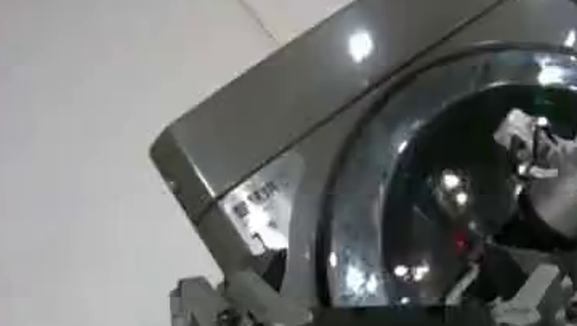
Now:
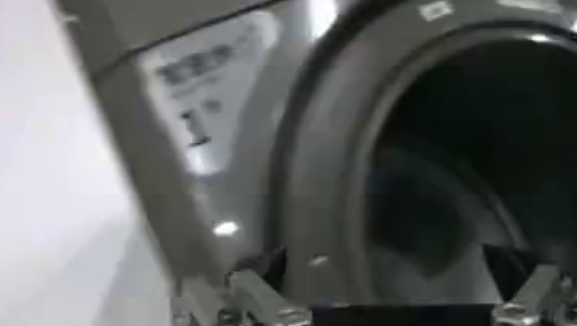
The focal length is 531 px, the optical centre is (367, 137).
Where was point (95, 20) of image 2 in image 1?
[189, 180]
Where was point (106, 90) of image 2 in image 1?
[204, 227]
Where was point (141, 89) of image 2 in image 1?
[225, 223]
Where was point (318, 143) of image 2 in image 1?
[345, 235]
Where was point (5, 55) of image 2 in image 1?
[119, 166]
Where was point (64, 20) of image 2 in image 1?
[169, 184]
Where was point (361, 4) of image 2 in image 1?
[357, 125]
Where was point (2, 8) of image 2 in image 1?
[108, 129]
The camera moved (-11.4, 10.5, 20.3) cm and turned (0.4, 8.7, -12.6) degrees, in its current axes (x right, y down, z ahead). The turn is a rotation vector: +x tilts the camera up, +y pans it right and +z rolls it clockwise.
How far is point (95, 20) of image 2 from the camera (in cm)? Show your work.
Match in image 1: (189, 180)
Lens distortion: small
With the camera's turn undone = (189, 180) rotated by (-0.4, -8.7, 12.6) degrees = (88, 135)
Parallax in y = 135 - 20 = 115 px
Pixels from centre = 135 - 137 = -2 px
Depth = (focal length · move down - pixels from centre · move ahead) / parallax = (531 · 10.5 - (-2) · 20.3) / 115 = (5575.5 - (-40.6)) / 115 = 5616.1 / 115 = 48.8 cm
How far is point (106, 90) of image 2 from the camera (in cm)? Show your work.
Match in image 1: (204, 227)
Lens distortion: small
With the camera's turn undone = (204, 227) rotated by (-0.4, -8.7, 12.6) degrees = (93, 187)
Parallax in y = 187 - 90 = 97 px
Pixels from centre = 187 - 137 = 50 px
Depth = (focal length · move down - pixels from centre · move ahead) / parallax = (531 · 10.5 - 50 · 20.3) / 97 = (5575.5 - 1015) / 97 = 4560.5 / 97 = 47.0 cm
